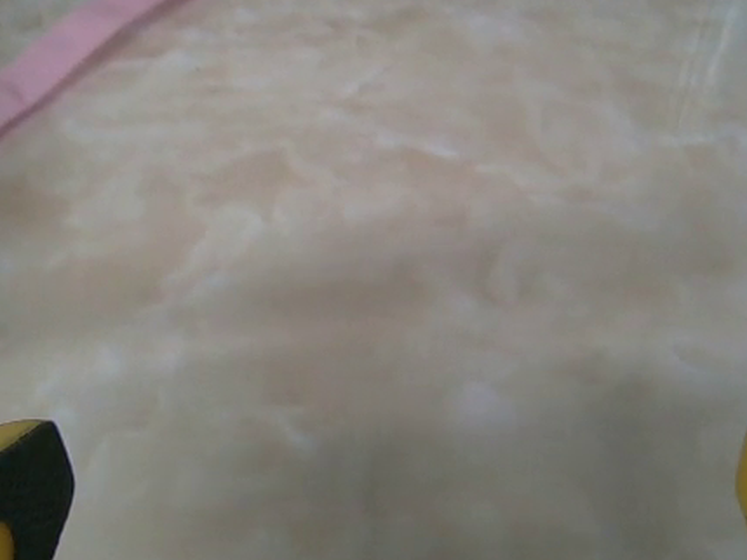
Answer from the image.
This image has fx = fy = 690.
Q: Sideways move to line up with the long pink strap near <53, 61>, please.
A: 15.5 cm left
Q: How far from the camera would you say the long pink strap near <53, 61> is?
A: 30.3 cm
